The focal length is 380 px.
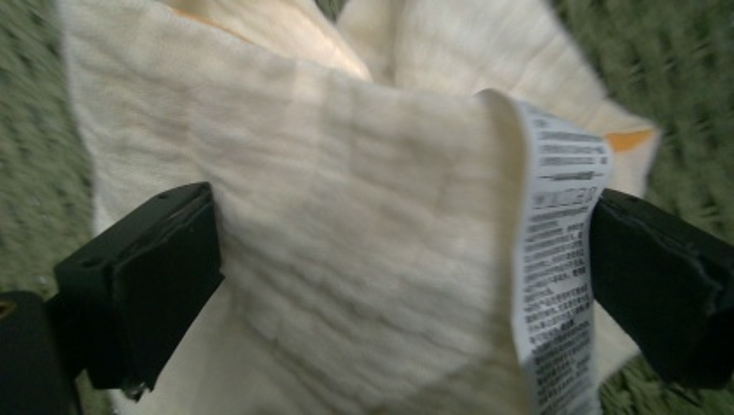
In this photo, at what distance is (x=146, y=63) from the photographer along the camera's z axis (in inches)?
4.30

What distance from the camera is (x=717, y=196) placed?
0.117m

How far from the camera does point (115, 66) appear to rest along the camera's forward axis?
11.0cm

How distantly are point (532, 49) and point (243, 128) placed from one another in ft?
0.285

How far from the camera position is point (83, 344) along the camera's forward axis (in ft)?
0.201

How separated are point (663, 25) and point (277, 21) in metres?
0.114

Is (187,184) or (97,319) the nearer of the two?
(97,319)

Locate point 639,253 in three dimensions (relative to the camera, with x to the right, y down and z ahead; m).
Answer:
(0.055, 0.009, 0.075)

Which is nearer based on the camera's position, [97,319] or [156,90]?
[97,319]

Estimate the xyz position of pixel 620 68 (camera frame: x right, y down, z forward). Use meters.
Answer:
(0.076, -0.042, 0.111)

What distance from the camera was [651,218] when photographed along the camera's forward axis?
0.077m

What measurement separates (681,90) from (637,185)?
32 mm

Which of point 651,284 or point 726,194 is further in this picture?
point 726,194

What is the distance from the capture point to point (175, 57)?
10.8 cm

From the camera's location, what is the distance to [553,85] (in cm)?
11.2

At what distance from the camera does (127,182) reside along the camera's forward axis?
0.114 m

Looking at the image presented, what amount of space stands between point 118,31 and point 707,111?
0.582ft

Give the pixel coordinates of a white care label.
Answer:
(560,260)

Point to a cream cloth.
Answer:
[347, 234]
